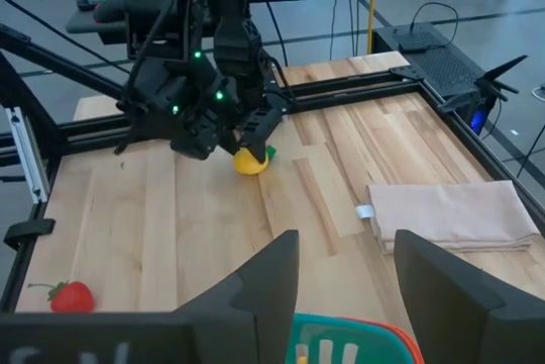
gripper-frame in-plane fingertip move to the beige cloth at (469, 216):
right 216 millimetres and down 165 millimetres
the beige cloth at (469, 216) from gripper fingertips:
444 millimetres
